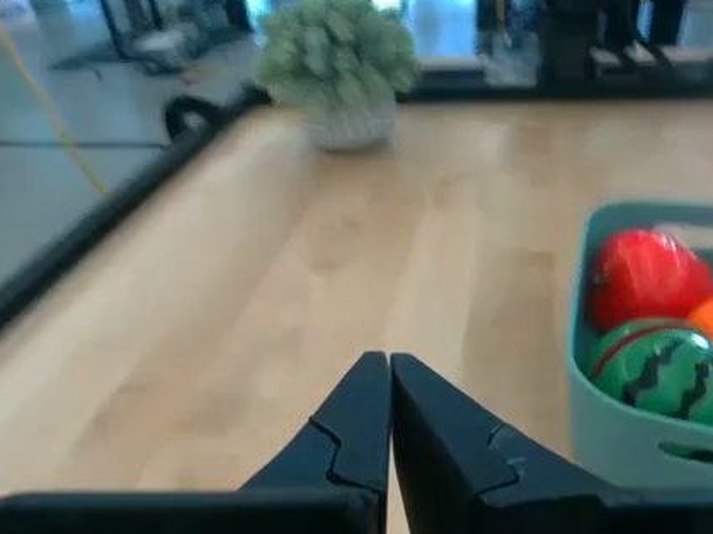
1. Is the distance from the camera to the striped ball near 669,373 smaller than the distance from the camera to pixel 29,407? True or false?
True.
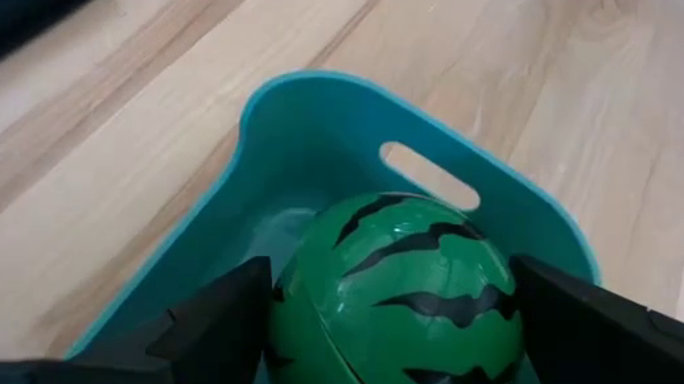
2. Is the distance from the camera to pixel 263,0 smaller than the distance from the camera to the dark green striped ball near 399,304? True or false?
False.
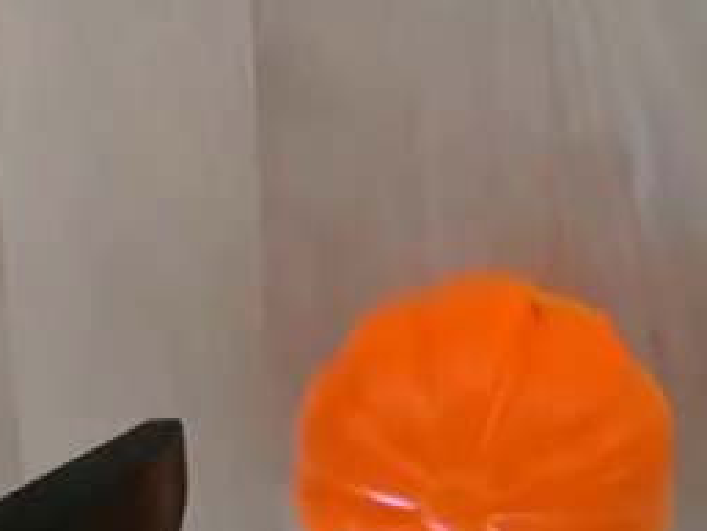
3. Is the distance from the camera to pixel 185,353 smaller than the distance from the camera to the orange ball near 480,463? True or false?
False.
